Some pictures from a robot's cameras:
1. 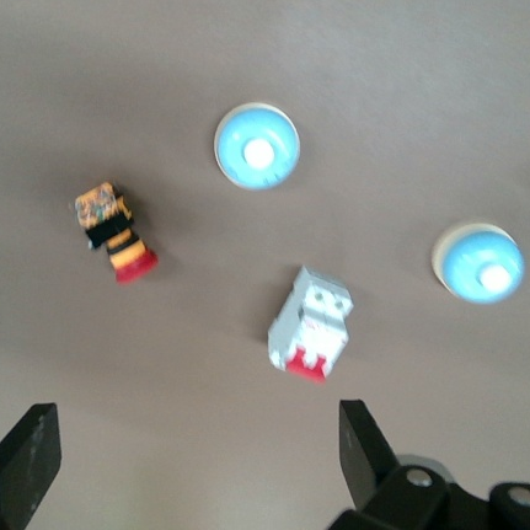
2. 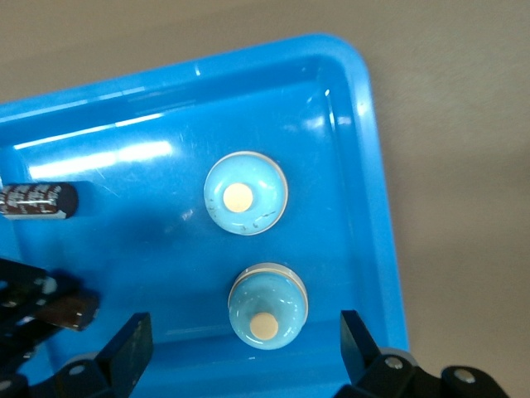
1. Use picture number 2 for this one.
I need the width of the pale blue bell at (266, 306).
61 millimeters
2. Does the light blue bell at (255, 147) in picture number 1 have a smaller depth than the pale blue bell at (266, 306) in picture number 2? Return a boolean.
false
